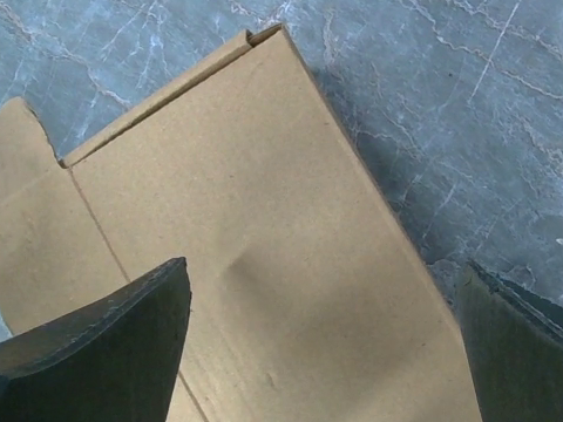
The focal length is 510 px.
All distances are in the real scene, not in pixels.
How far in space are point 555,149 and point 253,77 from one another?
0.123m

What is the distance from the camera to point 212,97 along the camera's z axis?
0.574 feet

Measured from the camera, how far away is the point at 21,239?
19.2 cm

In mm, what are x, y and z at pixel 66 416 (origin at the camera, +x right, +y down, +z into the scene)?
(-33, 32, 81)

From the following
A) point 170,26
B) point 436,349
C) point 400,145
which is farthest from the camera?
point 170,26

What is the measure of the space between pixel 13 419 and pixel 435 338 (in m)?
0.125

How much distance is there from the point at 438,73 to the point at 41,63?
18.5 centimetres

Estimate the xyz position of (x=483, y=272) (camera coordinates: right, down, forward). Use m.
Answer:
(0.051, 0.016, 0.124)

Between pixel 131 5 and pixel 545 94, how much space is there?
0.186 m

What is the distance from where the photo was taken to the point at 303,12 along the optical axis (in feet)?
0.716

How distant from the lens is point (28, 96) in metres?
0.254

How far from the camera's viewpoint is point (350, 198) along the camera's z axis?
0.165 meters

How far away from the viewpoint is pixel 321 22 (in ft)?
0.709

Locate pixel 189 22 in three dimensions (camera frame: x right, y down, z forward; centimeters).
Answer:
(-4.1, -8.5, 23.2)

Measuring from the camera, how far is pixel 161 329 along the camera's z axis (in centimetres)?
12.4

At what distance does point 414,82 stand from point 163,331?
143 millimetres

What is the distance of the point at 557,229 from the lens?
195 millimetres

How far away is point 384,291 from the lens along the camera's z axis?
0.535 feet

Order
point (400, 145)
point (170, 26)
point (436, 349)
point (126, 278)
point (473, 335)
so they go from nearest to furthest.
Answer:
point (473, 335)
point (436, 349)
point (126, 278)
point (400, 145)
point (170, 26)

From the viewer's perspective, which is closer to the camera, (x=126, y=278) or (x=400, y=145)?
(x=126, y=278)

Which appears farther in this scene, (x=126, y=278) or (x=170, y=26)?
(x=170, y=26)

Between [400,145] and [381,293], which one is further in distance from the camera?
[400,145]

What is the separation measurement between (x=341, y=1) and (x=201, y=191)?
10.5cm
